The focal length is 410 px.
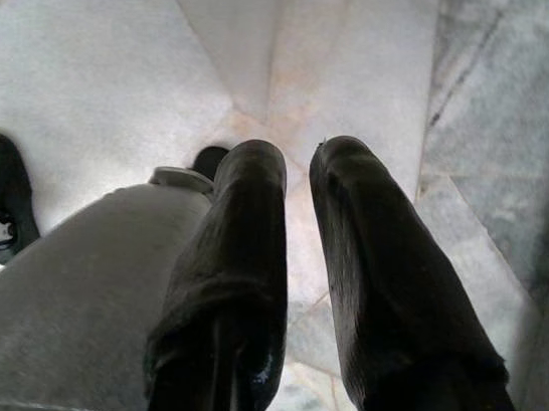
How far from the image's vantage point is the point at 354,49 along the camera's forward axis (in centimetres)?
61.8

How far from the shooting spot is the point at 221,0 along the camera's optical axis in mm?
584

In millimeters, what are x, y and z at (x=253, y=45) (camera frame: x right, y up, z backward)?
(-31, 236, -599)

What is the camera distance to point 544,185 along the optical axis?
0.69 metres

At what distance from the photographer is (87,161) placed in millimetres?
606

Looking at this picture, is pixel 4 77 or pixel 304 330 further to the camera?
pixel 304 330

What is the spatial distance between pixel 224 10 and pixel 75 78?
235 mm

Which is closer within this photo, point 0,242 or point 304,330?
point 0,242

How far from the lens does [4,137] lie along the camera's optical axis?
0.59 metres

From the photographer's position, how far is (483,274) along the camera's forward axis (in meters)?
0.71

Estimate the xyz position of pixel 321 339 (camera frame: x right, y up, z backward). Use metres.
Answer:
(0.080, -0.230, -0.692)

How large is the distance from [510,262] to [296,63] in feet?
1.70

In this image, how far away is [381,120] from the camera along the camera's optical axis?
63.8cm

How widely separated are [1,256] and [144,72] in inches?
13.00

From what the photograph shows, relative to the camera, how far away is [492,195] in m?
0.69

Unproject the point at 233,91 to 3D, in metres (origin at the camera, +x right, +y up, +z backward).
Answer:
(-0.061, 0.169, -0.607)

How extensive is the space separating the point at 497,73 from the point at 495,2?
11.1 centimetres

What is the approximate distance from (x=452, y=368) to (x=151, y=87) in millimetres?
592

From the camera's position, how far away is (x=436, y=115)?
0.65 metres

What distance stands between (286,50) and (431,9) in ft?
0.79
